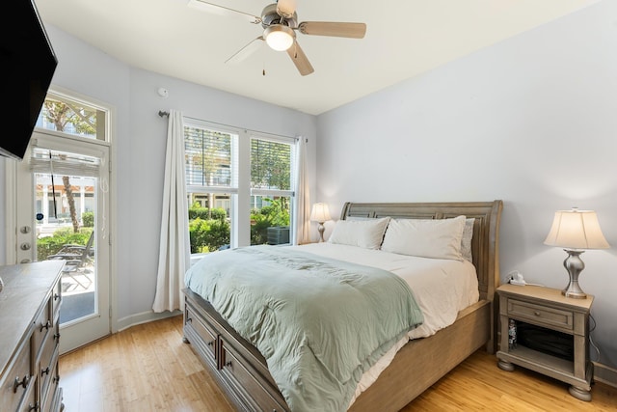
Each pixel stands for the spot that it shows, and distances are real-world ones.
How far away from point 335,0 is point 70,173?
2.74 meters

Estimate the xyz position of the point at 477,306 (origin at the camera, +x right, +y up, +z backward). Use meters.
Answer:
(1.48, -0.88, -2.45)

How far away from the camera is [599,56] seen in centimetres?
218

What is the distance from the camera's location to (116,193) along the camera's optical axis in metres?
2.95

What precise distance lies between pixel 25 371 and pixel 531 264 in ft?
11.1

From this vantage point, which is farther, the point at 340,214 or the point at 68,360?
the point at 340,214

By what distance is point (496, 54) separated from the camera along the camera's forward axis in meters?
2.73

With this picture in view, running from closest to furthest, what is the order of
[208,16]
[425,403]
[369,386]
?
[369,386] → [425,403] → [208,16]

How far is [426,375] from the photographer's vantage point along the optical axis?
6.33 ft

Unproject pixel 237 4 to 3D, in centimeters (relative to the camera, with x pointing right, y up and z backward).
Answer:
(-55, 156, -217)

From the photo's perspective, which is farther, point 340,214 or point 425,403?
point 340,214

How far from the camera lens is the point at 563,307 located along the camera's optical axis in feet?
6.61

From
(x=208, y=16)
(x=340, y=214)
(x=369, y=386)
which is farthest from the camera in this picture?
(x=340, y=214)

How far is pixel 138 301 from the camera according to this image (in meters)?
3.20

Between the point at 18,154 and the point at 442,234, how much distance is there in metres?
3.11

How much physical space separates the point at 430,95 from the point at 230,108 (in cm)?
259

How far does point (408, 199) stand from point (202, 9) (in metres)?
2.83

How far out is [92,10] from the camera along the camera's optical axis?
222 cm

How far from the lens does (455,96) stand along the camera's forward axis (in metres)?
3.05

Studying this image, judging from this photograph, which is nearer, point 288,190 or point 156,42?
point 156,42

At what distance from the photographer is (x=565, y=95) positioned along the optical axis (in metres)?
2.34

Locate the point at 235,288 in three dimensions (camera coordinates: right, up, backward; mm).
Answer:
(-495, -557, -1897)

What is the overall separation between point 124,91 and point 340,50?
2.36 m
